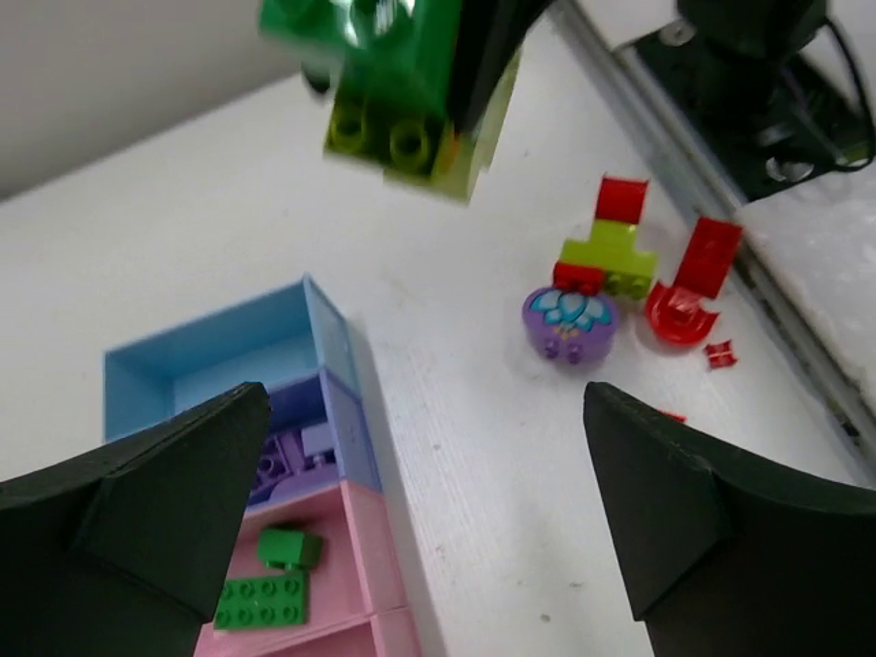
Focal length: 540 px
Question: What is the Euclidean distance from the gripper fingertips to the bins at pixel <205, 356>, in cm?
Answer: ~33.8cm

